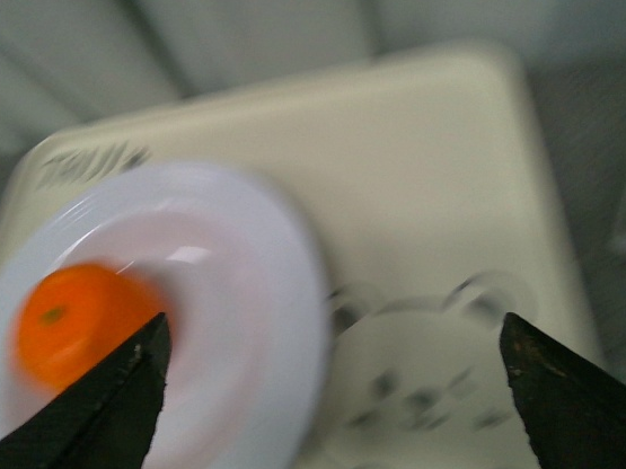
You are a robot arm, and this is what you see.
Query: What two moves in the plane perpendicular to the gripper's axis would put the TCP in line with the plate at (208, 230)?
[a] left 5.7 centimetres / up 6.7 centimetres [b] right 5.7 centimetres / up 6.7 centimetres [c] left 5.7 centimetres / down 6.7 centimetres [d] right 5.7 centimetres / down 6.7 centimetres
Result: c
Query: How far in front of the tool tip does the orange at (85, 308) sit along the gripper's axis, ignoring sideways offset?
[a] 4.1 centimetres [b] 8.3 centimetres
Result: b
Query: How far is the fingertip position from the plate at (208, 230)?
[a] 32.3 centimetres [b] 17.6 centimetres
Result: b
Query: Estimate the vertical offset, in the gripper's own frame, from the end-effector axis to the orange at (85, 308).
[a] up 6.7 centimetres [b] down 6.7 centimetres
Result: b
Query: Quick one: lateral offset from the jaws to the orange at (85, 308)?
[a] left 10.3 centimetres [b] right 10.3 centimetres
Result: a
